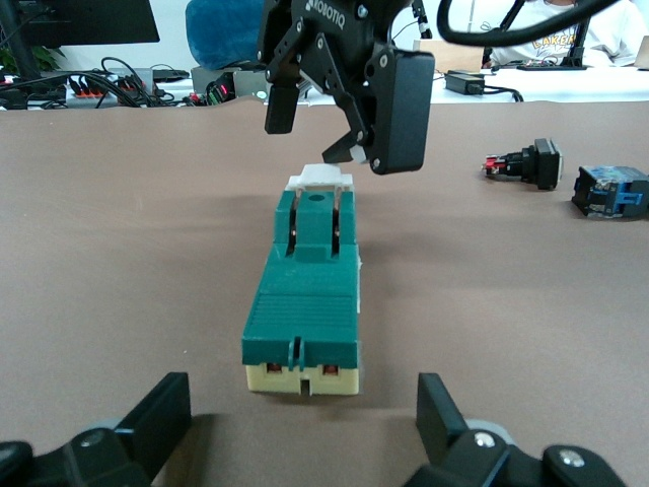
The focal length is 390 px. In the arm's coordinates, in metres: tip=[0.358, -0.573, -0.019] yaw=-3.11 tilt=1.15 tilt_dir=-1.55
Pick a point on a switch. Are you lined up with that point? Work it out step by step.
Switch: pixel (305, 294)
Where the gripper would land if lowered vertically: (302, 396)
Gap right in the picture ≈ 0.002 m
Gap up in the picture ≈ 0.022 m
Picture right, in the arm's axes = (cos(yaw), sin(yaw)) = (cos(-3.11), sin(-3.11)) = (-1.000, -0.032)
Picture up, in the arm's axes = (-sin(yaw), cos(yaw)) = (0.032, -1.000)
Move = gap right × picture right + gap up × picture up = 0.002 × (-1.000, -0.032) + 0.022 × (0.032, -1.000) = (-0.001, -0.022) m
New position = tip + move = (0.358, -0.573) + (-0.001, -0.022) = (0.357, -0.595) m
Length of the move = √((-0.001)² + (-0.022)²) = 0.022 m
Lined up (within 0.02 m)? 0.022 ≥ 0.02, so no
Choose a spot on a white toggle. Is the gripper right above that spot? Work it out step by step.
White toggle: pixel (321, 180)
Where the gripper would land if lowered vertically: (302, 396)
Gap right in the picture ≈ 0.009 m
Gap up in the picture ≈ 0.108 m
Picture right, in the arm's axes = (cos(yaw), sin(yaw)) = (cos(-3.11), sin(-3.11)) = (-1.000, -0.032)
Picture up, in the arm's axes = (-sin(yaw), cos(yaw)) = (0.032, -1.000)
Move = gap right × picture right + gap up × picture up = 0.009 × (-1.000, -0.032) + 0.108 × (0.032, -1.000) = (-0.006, -0.108) m
New position = tip + move = (0.358, -0.573) + (-0.006, -0.108) = (0.352, -0.681) m
Length of the move = √((-0.006)² + (-0.108)²) = 0.108 m
Lined up (within 0.02 m)? 0.108 ≥ 0.02, so no
